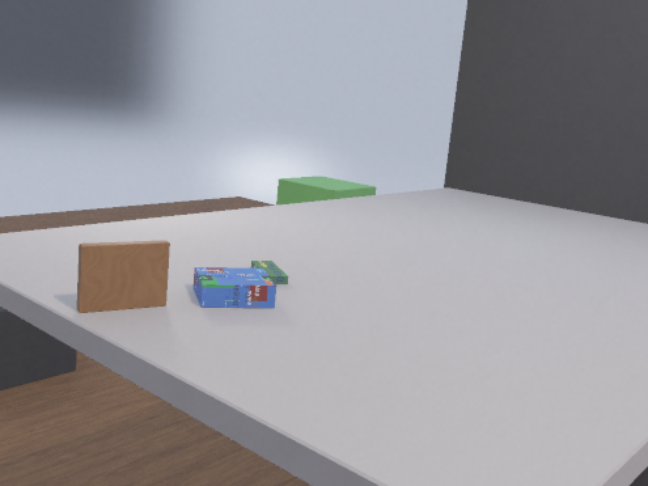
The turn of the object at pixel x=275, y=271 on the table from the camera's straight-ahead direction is 22°.
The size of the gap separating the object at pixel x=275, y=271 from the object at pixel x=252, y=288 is 0.026m.
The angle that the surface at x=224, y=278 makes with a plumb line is 89°.
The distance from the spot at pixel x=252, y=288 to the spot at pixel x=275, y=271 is 0.124m.
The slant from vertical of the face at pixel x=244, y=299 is 0°.
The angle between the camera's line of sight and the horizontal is 12°.
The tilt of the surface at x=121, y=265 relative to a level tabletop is 90°.
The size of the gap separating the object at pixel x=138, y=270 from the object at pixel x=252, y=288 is 0.037m.
